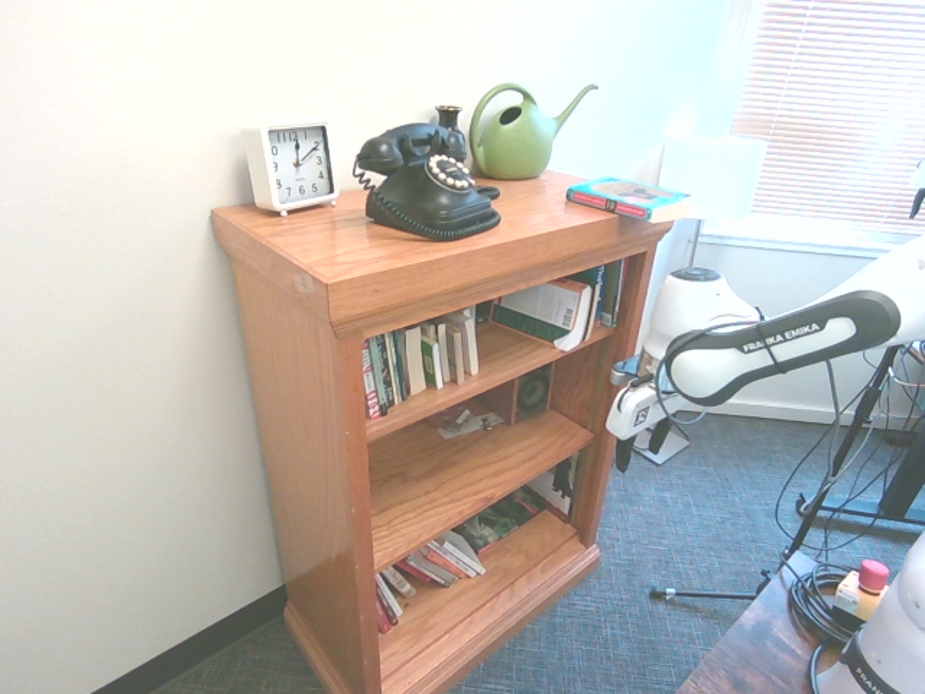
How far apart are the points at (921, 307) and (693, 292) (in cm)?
25.5
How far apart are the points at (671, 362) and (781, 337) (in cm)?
13.3
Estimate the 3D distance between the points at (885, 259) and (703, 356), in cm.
20.9
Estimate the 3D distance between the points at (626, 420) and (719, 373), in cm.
18.6
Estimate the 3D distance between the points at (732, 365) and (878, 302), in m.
0.158
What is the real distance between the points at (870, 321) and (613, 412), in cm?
35.9
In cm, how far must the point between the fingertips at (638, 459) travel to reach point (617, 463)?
5.1
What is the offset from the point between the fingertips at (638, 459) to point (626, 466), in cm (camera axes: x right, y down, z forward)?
-3.2, 0.3, -4.5
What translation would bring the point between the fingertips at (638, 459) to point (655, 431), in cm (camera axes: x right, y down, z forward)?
3.1, -4.6, 0.5
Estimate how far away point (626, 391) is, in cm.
84.5
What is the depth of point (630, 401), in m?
0.852
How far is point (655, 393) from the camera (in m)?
0.873
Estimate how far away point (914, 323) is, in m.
0.592
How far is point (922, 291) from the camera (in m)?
0.582
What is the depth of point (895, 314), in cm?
59.0
